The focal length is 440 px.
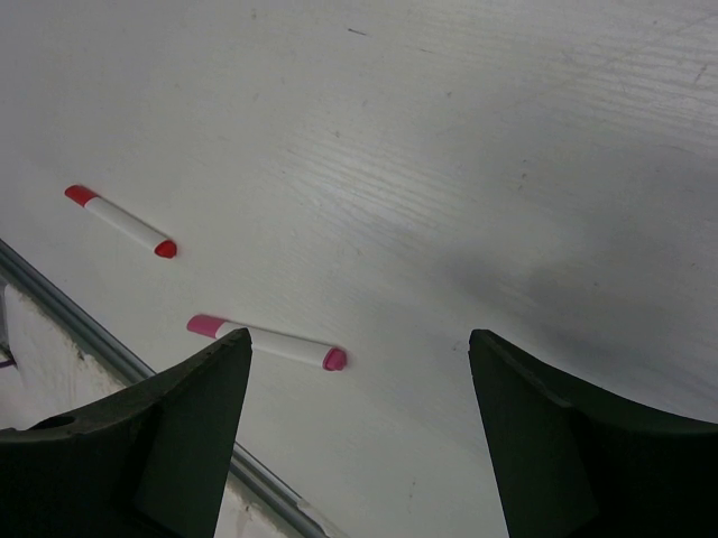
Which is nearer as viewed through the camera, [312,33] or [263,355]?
[312,33]

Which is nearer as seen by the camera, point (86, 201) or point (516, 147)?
point (516, 147)

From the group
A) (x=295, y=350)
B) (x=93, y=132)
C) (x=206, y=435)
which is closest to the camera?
(x=206, y=435)

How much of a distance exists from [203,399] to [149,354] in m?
0.28

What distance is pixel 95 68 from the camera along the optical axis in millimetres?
294

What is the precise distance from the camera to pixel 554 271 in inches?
6.68

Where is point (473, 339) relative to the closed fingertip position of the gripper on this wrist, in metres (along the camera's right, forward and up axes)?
(0.038, -0.003, 0.001)

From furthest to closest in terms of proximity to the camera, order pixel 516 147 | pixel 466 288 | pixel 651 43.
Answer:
pixel 466 288, pixel 516 147, pixel 651 43

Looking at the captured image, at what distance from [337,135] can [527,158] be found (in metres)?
0.09

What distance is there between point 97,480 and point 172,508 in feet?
0.10

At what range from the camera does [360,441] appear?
0.810 feet

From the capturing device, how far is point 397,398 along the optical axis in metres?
0.23

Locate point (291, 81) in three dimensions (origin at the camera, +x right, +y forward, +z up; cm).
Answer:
(-3.6, 21.3, 9.3)

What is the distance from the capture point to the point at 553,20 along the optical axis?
150 millimetres

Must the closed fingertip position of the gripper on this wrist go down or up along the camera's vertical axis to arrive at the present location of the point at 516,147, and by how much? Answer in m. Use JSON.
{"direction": "up", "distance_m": 0.070}

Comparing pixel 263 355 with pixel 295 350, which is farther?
pixel 263 355

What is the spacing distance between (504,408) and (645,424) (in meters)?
0.05

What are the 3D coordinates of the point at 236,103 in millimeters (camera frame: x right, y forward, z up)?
(-69, 235, 90)

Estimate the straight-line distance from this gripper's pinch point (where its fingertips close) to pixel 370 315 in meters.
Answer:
0.07

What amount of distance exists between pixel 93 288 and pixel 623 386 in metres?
0.39

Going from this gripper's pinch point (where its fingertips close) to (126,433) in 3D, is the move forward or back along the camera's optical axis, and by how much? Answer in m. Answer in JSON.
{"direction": "back", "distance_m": 0.077}

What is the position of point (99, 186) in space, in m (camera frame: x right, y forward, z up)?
(-0.199, 0.327, 0.064)

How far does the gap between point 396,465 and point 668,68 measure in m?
0.21

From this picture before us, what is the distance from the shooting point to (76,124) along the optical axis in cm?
32.4

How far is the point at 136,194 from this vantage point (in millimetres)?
304

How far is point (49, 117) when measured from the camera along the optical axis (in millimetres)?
342

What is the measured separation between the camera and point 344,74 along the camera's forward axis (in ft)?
0.65
